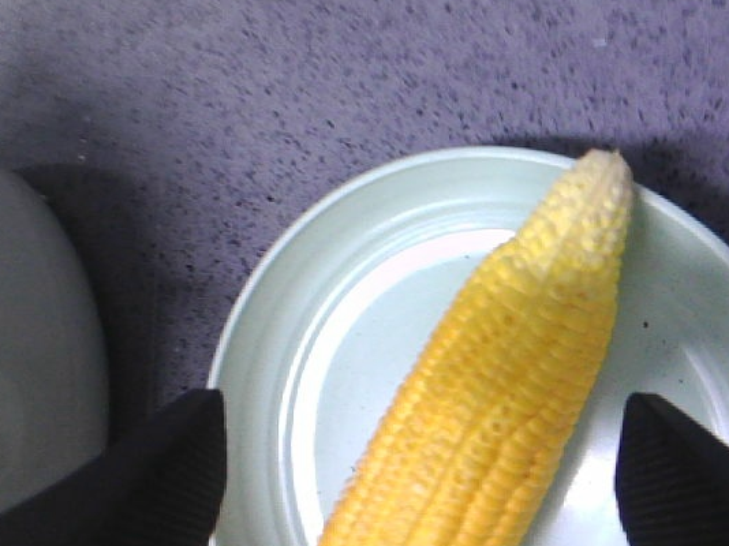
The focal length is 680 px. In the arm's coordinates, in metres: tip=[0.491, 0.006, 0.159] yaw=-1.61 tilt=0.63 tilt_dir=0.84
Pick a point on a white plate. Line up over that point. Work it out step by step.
White plate: at (335, 314)
Where the gripper would land: (522, 401)
Offset right in the picture ≈ -0.082 m
Offset up in the picture ≈ 0.017 m
Picture right, in the arm's axes = (cos(yaw), sin(yaw)) = (cos(-1.61), sin(-1.61)) = (-0.039, -0.999)
Picture up, in the arm's axes = (-sin(yaw), cos(yaw)) = (0.999, -0.039)
Move = offset right × picture right + offset up × picture up = -0.082 × (-0.039, -0.999) + 0.017 × (0.999, -0.039) = (0.020, 0.081) m
Target = tip + move = (0.491, 0.006) + (0.020, 0.081) = (0.511, 0.087) m
Length of the move = √(0.020² + 0.081²) = 0.083 m
Lined up already (within 0.02 m)? 0.083 ≥ 0.02, so no
